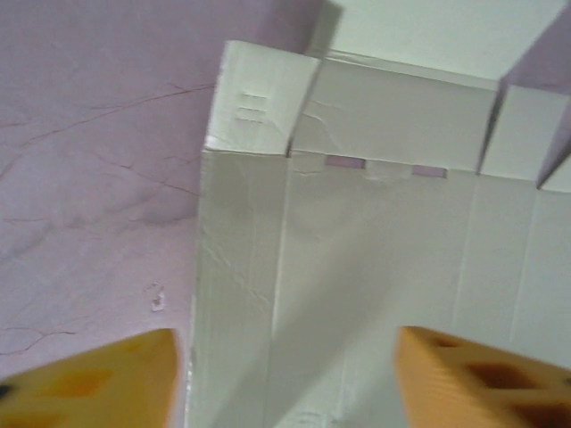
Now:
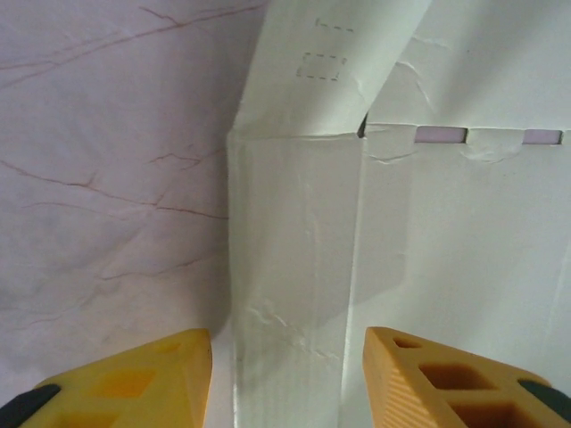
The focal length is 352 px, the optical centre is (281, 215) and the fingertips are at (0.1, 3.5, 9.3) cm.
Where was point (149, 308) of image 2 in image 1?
[153, 242]
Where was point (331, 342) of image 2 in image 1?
[263, 288]
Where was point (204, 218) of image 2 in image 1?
[189, 194]
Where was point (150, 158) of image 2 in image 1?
[163, 157]
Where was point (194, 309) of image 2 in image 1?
[179, 248]
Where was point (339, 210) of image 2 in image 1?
[271, 201]
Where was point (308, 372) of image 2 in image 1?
[245, 305]
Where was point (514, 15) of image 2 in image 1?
[391, 91]
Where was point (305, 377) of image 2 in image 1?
[243, 308]
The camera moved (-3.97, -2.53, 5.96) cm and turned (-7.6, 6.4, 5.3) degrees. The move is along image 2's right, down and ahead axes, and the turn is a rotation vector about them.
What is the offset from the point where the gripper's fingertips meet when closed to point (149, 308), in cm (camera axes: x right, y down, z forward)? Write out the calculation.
Match in image 1: (153, 242)
Lens distortion: small
Without the rotation = (153, 242) rotated by (7.6, -6.4, -5.3) degrees = (108, 210)
Parallax in y = 210 - 308 = -98 px
Pixels from centre = 210 - 215 = -5 px
Depth = (focal length · move down - pixels from centre · move ahead) / parallax = (352 · (-2.53) - (-5) · 5.96) / (-98) = (-890.56 - (-29.8)) / (-98) = -860.76 / (-98) = 8.8 cm
Right of the camera = (x - centre x) · depth / focal length = (149 - 281) · 8.8 / 352 = -3.3 cm
Down from the camera = (y - centre y) · depth / focal length = (308 - 215) · 8.8 / 352 = 2.3 cm
Offset = (right, down, depth) - fingertips = (-3.3, 2.3, 8.8) - (0.1, 3.5, 9.3) = (-3.4, -1.2, -0.5) cm
Between the fingers? maybe
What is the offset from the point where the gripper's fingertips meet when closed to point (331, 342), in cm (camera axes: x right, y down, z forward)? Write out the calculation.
Match in image 1: (263, 288)
Lens distortion: small
Without the rotation = (263, 288) rotated by (7.6, -6.4, -5.3) degrees = (229, 244)
Parallax in x = 229 - 331 = -102 px
Pixels from centre = 229 - 281 = -52 px
Depth = (focal length · move right - pixels from centre · move ahead) / parallax = (352 · (-3.97) - (-52) · 5.96) / (-102) = (-1397.44 - (-309.92)) / (-102) = -1087.52 / (-102) = 10.7 cm
Right of the camera = (x - centre x) · depth / focal length = (331 - 281) · 10.7 / 352 = 1.5 cm
Down from the camera = (y - centre y) · depth / focal length = (342 - 215) · 10.7 / 352 = 3.9 cm
Offset = (right, down, depth) - fingertips = (1.5, 3.9, 10.7) - (0.1, 3.5, 9.3) = (1.4, 0.4, 1.4) cm
Between the fingers? maybe
